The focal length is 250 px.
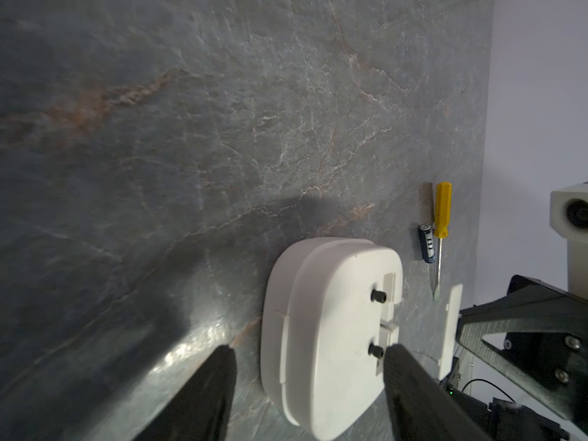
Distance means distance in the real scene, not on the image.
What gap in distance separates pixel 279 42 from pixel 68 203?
11.1 centimetres

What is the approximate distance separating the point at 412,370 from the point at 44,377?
0.11m

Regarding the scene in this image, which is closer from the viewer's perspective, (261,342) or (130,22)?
(130,22)

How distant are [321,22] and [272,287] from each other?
14.6 centimetres

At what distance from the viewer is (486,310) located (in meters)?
0.14

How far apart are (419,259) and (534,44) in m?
0.54

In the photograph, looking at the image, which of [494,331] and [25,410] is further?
[494,331]

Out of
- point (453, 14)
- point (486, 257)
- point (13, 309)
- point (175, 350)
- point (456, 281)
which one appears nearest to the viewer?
point (13, 309)

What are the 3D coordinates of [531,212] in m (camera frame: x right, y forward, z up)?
(0.506, 0.501, 0.017)

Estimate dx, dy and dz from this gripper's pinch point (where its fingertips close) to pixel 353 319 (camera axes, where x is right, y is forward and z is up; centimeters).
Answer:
(2.5, 2.8, 0.3)

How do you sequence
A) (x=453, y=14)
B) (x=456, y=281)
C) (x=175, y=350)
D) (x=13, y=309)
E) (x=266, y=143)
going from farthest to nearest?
(x=456, y=281) > (x=453, y=14) > (x=266, y=143) > (x=175, y=350) > (x=13, y=309)

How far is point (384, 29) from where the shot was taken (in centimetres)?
19.3

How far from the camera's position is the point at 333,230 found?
169mm

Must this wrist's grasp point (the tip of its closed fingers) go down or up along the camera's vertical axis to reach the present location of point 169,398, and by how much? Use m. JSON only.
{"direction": "down", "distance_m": 0.018}

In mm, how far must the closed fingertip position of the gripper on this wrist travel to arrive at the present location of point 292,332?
20

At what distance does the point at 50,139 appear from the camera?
0.07 meters

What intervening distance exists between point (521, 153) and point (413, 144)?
436 mm

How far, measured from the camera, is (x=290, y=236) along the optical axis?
0.14 m

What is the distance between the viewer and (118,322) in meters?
0.09

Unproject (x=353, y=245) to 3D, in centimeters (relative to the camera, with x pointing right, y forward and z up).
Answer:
(3.2, 13.1, -1.3)

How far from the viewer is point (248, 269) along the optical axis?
12.4cm

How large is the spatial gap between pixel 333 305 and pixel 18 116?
0.388 feet

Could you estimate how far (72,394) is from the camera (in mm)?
83

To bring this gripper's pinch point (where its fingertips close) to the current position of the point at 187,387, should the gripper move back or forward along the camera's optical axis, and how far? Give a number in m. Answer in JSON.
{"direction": "back", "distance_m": 0.023}

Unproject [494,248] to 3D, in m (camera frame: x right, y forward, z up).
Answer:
(0.467, 0.553, -0.060)

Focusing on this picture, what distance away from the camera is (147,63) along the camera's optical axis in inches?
3.49

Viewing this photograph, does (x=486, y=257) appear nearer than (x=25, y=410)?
No
